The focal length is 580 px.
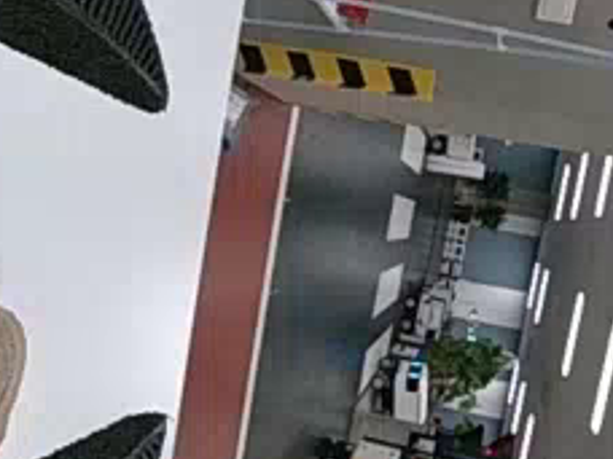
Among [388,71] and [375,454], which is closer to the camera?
[388,71]

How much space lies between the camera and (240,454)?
3.294 metres

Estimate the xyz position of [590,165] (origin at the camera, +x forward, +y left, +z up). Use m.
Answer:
(8.768, -4.521, 1.046)

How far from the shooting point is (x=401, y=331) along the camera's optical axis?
926.6cm

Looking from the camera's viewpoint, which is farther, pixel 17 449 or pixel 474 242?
pixel 474 242

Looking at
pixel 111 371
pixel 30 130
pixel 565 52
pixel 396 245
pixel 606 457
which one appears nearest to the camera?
pixel 30 130

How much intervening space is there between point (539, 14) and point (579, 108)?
34.4 centimetres

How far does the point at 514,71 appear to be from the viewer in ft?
6.306

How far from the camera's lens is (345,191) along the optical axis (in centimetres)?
454.2

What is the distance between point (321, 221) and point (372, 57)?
2.054 meters

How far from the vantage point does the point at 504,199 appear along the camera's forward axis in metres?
12.537

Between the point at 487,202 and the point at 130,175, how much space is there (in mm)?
12897

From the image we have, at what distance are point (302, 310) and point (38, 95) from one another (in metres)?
3.712

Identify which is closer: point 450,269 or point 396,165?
point 396,165

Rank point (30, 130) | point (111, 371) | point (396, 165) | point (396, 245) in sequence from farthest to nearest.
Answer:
point (396, 245)
point (396, 165)
point (111, 371)
point (30, 130)

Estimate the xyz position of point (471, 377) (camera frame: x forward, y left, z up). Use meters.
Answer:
(8.714, -2.580, -2.311)

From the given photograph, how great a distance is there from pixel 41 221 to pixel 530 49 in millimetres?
1772

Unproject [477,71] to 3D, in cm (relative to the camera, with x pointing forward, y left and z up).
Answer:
(196.3, -58.9, 54.6)

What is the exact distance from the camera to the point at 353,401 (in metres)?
6.376

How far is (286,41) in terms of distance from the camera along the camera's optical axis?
7.091ft

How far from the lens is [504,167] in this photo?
12581mm

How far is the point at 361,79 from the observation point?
212.0 cm

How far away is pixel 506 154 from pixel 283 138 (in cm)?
1055.1
